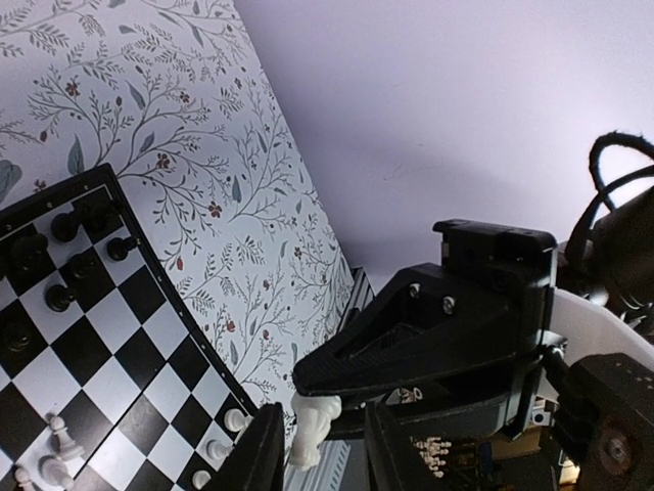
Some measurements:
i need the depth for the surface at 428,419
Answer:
4.4 inches
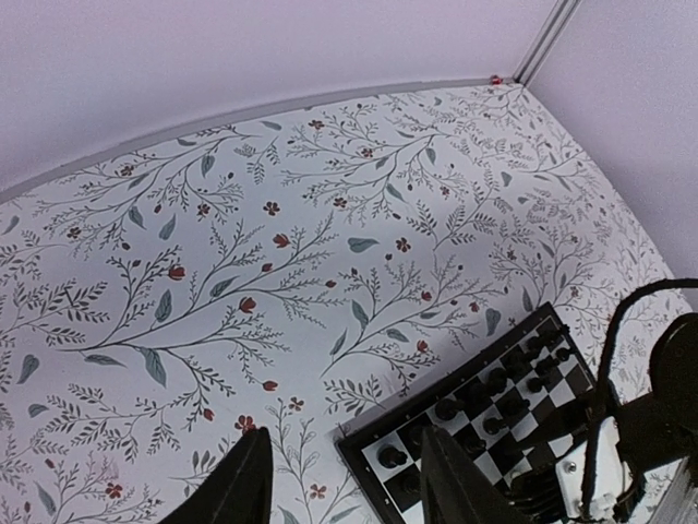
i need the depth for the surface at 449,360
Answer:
13.3 inches
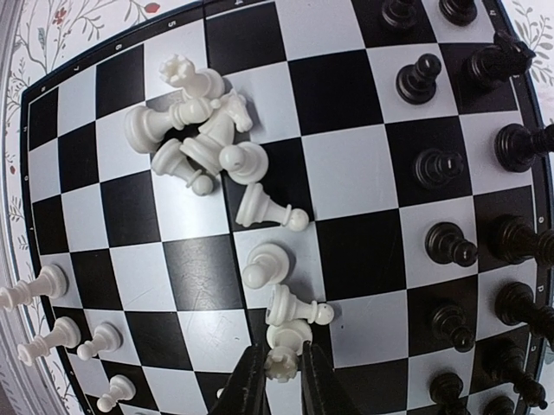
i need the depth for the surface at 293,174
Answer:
4.2 inches
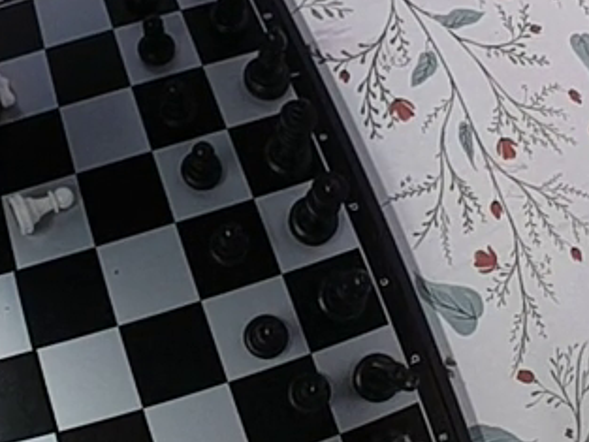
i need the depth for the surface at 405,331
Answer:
9.4 inches
